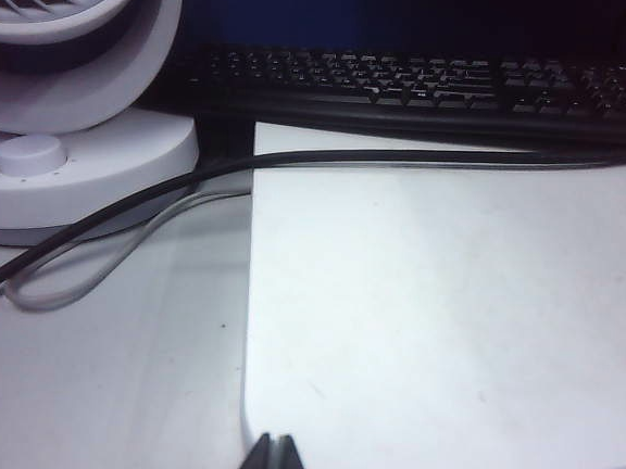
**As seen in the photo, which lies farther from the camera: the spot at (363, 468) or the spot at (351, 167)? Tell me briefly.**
Looks like the spot at (351, 167).

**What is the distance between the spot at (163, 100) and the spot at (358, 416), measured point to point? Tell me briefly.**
The distance is about 31.2 cm.

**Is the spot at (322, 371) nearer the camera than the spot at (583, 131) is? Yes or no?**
yes

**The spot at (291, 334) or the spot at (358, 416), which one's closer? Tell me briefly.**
The spot at (358, 416), I think.

